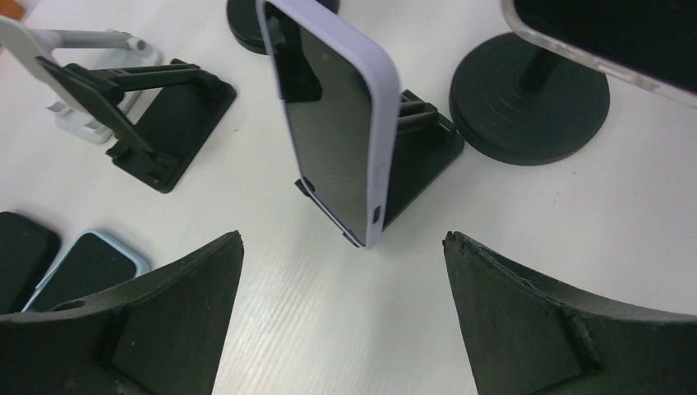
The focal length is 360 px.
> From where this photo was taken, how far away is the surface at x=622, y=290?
around 8.9in
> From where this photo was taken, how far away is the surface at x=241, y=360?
around 9.9in
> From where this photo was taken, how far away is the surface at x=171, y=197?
around 11.9in
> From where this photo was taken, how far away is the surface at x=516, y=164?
around 10.3in
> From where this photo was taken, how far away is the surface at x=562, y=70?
around 10.3in
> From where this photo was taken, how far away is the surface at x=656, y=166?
around 9.7in
